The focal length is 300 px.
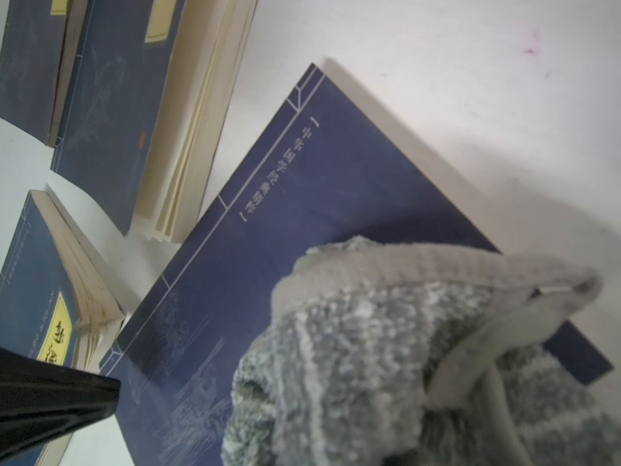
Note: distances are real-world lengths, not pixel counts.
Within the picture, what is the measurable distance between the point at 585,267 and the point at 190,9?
0.182 m

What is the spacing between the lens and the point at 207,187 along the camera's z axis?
155 millimetres

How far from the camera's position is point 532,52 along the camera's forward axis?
0.286 ft

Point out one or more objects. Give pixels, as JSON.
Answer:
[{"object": "grey striped cloth", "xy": [355, 346]}]

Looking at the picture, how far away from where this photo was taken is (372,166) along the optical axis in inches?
4.25

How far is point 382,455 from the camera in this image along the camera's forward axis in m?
0.058

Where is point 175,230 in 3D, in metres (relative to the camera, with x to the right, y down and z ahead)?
(-0.065, -0.001, 0.153)

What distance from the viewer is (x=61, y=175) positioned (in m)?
0.210

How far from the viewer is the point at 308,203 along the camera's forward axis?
0.397 ft

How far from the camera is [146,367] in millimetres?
167

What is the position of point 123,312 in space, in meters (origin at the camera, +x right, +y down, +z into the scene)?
(-0.107, 0.044, 0.185)

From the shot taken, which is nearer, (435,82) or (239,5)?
(435,82)

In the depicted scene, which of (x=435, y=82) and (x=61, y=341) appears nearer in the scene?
(x=435, y=82)

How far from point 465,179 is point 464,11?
5.3 centimetres

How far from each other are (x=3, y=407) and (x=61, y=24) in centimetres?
21.7

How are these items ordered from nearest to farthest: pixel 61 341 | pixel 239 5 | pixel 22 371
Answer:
pixel 22 371 → pixel 239 5 → pixel 61 341

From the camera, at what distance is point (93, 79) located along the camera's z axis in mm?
192
